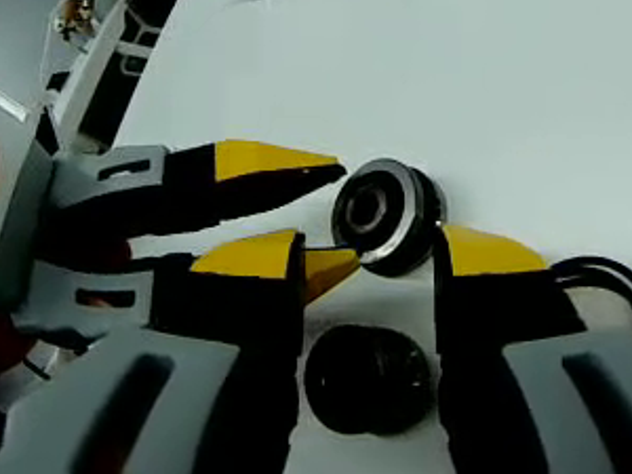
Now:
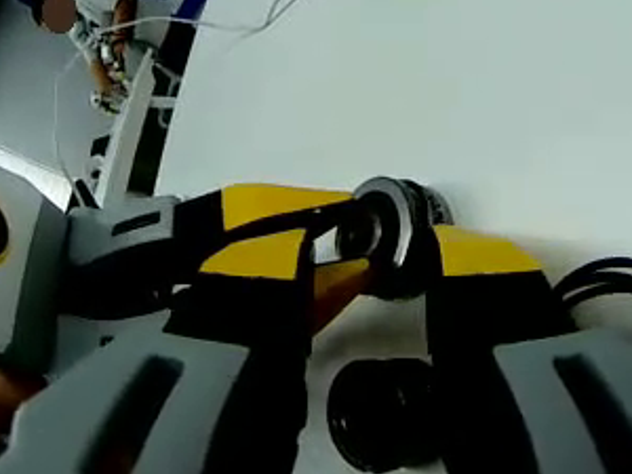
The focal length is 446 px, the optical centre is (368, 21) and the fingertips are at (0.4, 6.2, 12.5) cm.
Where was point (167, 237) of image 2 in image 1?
[156, 183]
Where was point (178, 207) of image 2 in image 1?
[168, 156]
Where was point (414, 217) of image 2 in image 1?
[420, 200]
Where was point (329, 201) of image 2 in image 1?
[317, 163]
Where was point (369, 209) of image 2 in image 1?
[374, 186]
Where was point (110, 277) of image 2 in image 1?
[92, 220]
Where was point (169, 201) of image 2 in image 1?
[159, 150]
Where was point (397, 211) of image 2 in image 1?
[402, 191]
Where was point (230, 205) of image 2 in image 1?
[223, 159]
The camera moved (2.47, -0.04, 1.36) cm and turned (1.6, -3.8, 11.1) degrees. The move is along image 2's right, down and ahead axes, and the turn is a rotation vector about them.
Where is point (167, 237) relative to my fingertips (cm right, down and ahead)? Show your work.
Match in image 1: (156, 183)
Lens distortion: too large to triangulate
Depth by eye ~ 13.8 cm
Right of the camera ~ -7.4 cm
Down from the camera ~ 7.9 cm
Offset = (right, down, depth) - fingertips = (-7.4, 7.9, 13.8) - (0.4, 6.2, 12.5) = (-7.8, 1.7, 1.3) cm
Between the fingers? no
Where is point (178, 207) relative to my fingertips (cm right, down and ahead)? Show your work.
Match in image 1: (168, 156)
Lens distortion: too large to triangulate
Depth by eye ~ 15.0 cm
Right of the camera ~ -7.3 cm
Down from the camera ~ 7.2 cm
Offset = (right, down, depth) - fingertips = (-7.3, 7.2, 15.0) - (0.4, 6.2, 12.5) = (-7.7, 1.0, 2.5) cm
Between the fingers? no
